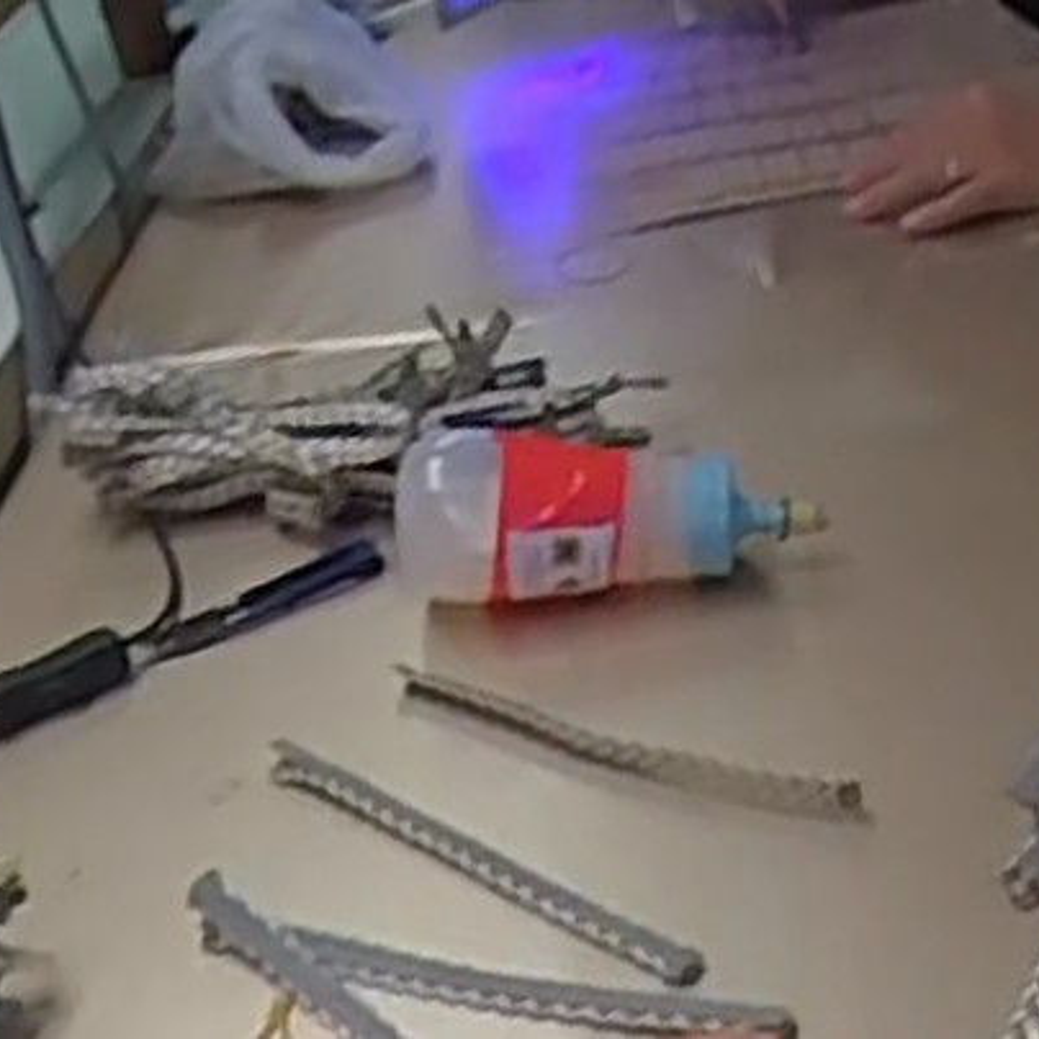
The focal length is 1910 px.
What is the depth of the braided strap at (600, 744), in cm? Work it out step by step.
Edge pixels: (403, 691), (864, 806)
True span ~ 16.2 cm
Apparent span = sqrt((864 - 403)**2 + (806 - 691)**2) = 475 px
Depth = focal length * true span / apparent span = 1910 * 16.2 / 475 = 65.1 cm
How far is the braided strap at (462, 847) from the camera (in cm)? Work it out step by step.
Edge pixels: (275, 758), (700, 975)
True span ~ 15.3 cm
Apparent span = sqrt((700 - 275)**2 + (975 - 758)**2) = 477 px
Depth = focal length * true span / apparent span = 1910 * 15.3 / 477 = 61.3 cm
